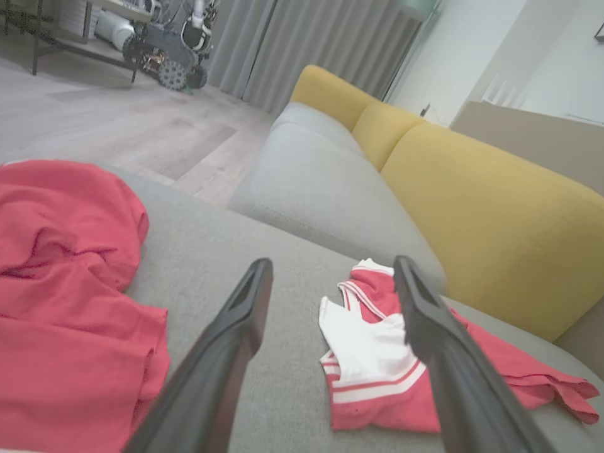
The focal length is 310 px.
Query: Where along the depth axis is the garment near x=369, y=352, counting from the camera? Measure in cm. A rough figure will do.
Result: 30
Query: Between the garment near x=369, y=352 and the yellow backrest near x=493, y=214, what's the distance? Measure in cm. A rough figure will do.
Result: 64
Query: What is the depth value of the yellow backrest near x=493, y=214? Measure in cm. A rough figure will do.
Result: 75
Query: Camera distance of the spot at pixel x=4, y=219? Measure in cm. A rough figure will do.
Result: 24
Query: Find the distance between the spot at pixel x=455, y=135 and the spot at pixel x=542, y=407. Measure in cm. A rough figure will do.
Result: 110
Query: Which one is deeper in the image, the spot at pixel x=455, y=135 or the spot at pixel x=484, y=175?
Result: spot at pixel x=455, y=135
